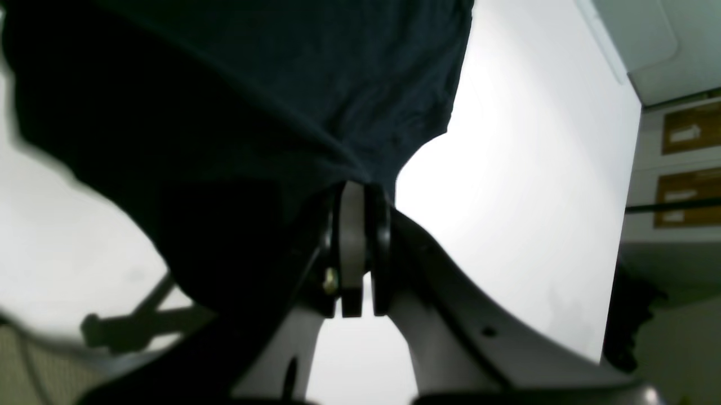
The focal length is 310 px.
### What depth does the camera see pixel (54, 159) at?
15.5 centimeters

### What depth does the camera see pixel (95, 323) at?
16.1 centimeters

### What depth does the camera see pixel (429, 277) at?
6.7 centimeters

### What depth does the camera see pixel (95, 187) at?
16.3 centimeters

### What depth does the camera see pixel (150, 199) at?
17.2 centimeters

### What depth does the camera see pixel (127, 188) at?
16.8 centimeters

